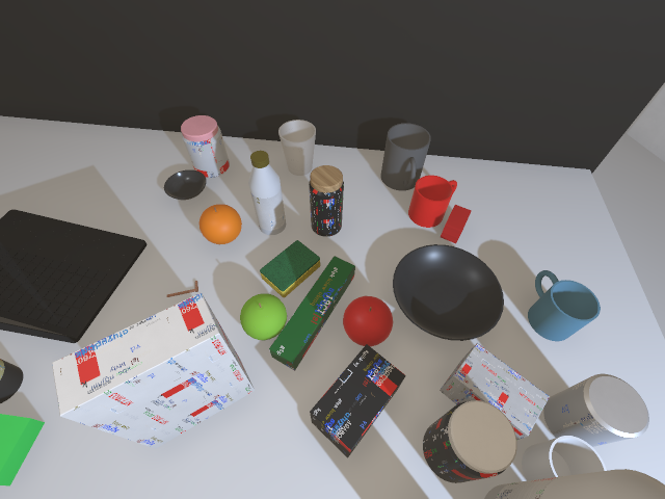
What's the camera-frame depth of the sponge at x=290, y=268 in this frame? approximately 64.1 centimeters
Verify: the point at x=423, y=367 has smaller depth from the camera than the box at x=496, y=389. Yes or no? no
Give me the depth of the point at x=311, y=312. approximately 58.1 centimeters
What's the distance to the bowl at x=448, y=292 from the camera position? approximately 64.5 centimeters
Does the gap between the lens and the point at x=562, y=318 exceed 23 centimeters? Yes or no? yes
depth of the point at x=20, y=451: approximately 48.0 centimeters
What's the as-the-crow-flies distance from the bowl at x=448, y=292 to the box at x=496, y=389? approximately 20.0 centimeters
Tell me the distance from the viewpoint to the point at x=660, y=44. approximately 62.6 centimeters
